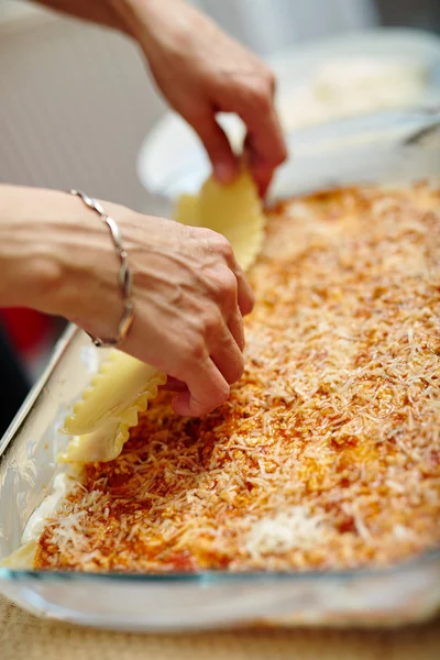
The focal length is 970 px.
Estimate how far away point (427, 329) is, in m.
0.484
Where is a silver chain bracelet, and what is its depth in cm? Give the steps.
Pixel: (121, 273)
Opposite edges: (96, 199), (121, 343)
Apparent size = √((121 - 96)² + (343 - 199)²) = 146 px
Physical size ≈ 6.4 cm
Depth = focal length · physical size / apparent size = 970 · 6.4 / 146 = 42.5 cm
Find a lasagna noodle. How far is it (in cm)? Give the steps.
Pixel: (136, 376)
Opposite edges: (77, 462), (251, 178)
Apparent size = √((251 - 77)² + (462 - 178)²) = 333 px
Physical size ≈ 16.8 cm
Depth = focal length · physical size / apparent size = 970 · 16.8 / 333 = 48.9 cm
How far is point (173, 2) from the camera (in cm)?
59.3
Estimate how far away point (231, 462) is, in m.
0.455
